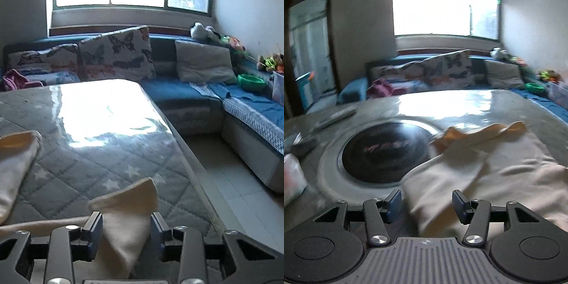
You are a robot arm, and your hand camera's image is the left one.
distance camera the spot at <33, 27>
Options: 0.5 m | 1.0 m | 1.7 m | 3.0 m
1.7 m

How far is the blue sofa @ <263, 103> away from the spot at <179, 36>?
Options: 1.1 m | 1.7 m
1.1 m

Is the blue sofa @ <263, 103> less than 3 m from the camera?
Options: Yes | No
Yes

